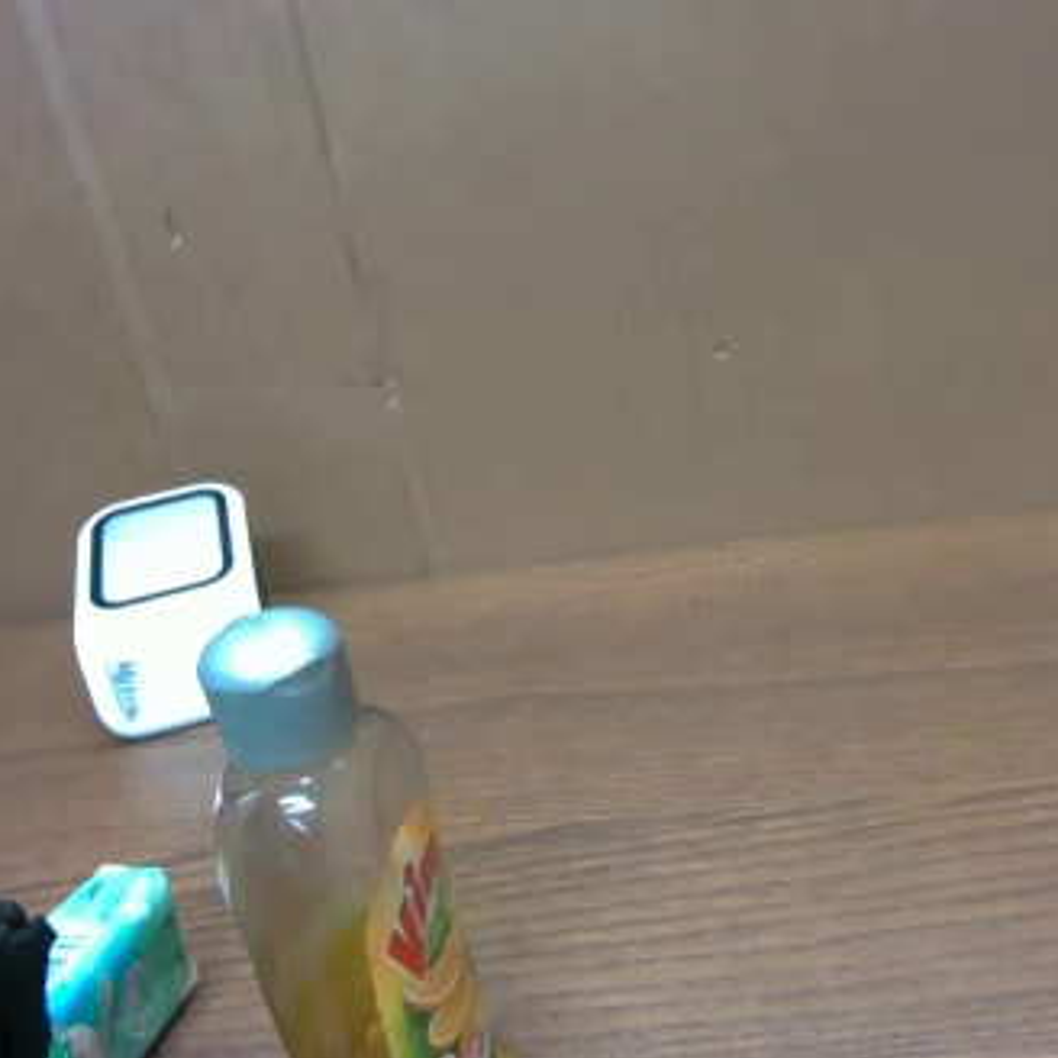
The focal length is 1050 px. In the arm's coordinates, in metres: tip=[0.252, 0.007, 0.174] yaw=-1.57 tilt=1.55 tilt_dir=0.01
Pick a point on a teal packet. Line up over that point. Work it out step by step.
Teal packet: pixel (117, 982)
Spot straight below the gripper: below the image
Gap right in the image ≈ -0.175 m
Gap up in the image ≈ 0.162 m
Image right, in the arm's axes = (cos(yaw), sin(yaw)) = (cos(-1.57), sin(-1.57)) = (0.001, -1.000)
Image up, in the arm's axes = (-sin(yaw), cos(yaw)) = (1.000, 0.001)
Move = gap right * image right + gap up * image up = -0.175 * (0.001, -1.000) + 0.162 * (1.000, 0.001) = (0.162, 0.175) m
New position = tip + move = (0.252, 0.007) + (0.162, 0.175) = (0.414, 0.182) m
Length of the move = sqrt(0.162^2 + 0.175^2) = 0.238 m
Lined up already (within 0.02 m)? 0.238 >= 0.02, so no
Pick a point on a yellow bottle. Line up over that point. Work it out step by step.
Yellow bottle: pixel (333, 869)
Spot straight below the gripper: below the image
Gap right in the image ≈ -0.071 m
Gap up in the image ≈ 0.108 m
Image right, in the arm's axes = (cos(yaw), sin(yaw)) = (cos(-1.57), sin(-1.57)) = (0.001, -1.000)
Image up, in the arm's axes = (-sin(yaw), cos(yaw)) = (1.000, 0.001)
Move = gap right * image right + gap up * image up = -0.071 * (0.001, -1.000) + 0.108 * (1.000, 0.001) = (0.108, 0.071) m
New position = tip + move = (0.252, 0.007) + (0.108, 0.071) = (0.360, 0.078) m
Length of the move = sqrt(0.108^2 + 0.071^2) = 0.129 m
Lined up already (within 0.02 m)? 0.129 >= 0.02, so no
